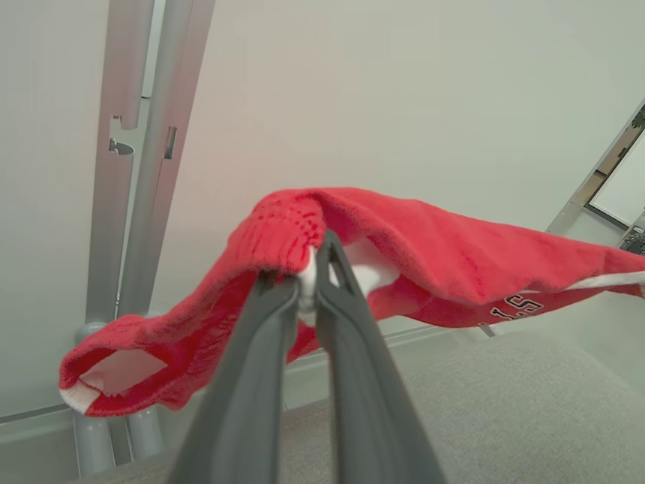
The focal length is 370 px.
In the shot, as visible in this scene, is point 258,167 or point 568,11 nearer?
point 258,167

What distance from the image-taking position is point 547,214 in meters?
0.917

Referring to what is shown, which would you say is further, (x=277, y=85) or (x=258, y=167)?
(x=258, y=167)

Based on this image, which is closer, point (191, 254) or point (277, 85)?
point (277, 85)

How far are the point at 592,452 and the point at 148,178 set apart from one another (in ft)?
1.734

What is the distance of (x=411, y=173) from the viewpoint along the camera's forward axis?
1.837ft

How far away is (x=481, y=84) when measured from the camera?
51.0 centimetres

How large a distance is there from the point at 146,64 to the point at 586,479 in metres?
0.539

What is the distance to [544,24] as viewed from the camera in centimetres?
49.5

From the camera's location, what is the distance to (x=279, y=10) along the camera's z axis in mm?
315

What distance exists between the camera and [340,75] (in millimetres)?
390

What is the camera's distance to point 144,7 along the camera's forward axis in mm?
261

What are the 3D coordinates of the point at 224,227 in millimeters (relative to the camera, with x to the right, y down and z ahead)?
(-121, -18, 444)

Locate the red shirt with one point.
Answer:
[452, 263]

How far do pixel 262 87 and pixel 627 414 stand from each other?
58.8 cm

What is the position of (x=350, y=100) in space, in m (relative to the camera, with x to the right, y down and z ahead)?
(0.033, -0.165, 0.418)

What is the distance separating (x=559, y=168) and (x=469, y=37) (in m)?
0.487

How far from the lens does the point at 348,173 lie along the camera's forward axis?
19.42 inches
